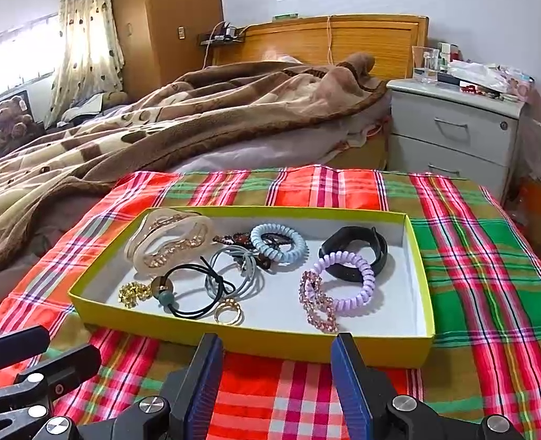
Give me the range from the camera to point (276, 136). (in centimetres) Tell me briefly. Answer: Looks like 72.2 cm.
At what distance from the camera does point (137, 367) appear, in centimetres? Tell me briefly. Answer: Close to 20.2 cm.
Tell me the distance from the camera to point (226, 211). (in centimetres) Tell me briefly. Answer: Point (226, 211) sits about 32.9 cm away.
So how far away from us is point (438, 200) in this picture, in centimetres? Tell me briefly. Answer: It's 36.1 cm away.
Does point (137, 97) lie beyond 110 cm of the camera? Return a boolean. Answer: True
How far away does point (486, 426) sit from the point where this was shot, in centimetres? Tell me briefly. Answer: Depth: 5.6 cm.
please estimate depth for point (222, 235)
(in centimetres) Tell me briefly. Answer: Around 33.6 cm.
